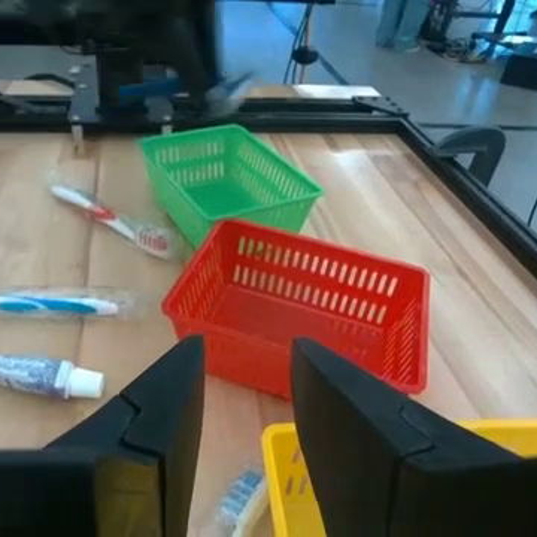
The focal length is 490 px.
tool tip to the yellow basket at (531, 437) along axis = 3.8 inches
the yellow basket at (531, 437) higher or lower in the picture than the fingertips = lower
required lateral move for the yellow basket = right
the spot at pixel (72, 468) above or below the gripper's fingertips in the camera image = below
